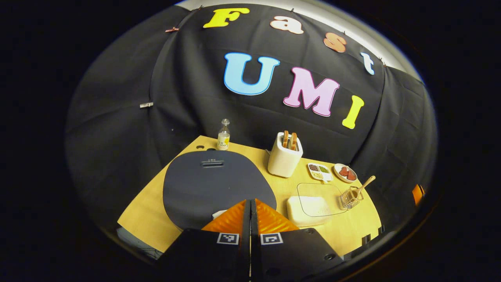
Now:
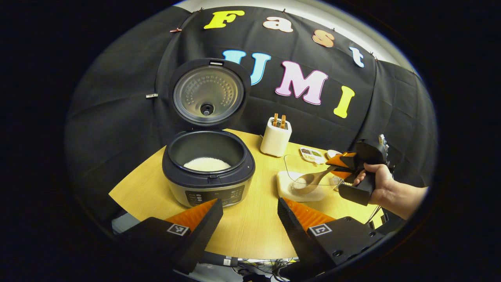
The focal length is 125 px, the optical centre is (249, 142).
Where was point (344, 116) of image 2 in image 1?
[352, 127]
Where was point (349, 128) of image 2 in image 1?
[356, 138]
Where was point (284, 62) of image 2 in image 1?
[294, 69]
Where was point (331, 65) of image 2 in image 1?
[342, 72]
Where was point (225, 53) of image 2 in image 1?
[228, 56]
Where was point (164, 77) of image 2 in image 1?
[159, 83]
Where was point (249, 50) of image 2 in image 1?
[255, 53]
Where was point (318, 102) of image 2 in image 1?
[327, 114]
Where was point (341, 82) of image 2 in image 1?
[352, 90]
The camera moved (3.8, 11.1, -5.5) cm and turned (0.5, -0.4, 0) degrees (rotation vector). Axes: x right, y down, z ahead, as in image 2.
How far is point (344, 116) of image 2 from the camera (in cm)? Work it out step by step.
Match in image 1: (352, 127)
Lens distortion: too large to triangulate
Estimated depth ≈ 76.1 cm
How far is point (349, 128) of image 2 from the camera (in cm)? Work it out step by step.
Match in image 1: (356, 138)
Lens distortion: too large to triangulate
Estimated depth ≈ 79.8 cm
